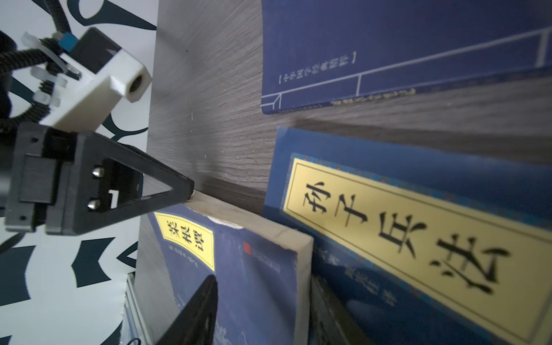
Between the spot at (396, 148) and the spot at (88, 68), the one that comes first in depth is the spot at (396, 148).
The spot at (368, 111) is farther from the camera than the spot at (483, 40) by 32 millimeters.
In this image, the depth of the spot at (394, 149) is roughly 73 millimeters.
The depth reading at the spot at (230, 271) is 125 millimeters.
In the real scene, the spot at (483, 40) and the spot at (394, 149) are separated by 39 millimeters, point to point.
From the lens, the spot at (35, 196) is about 122 millimeters away.
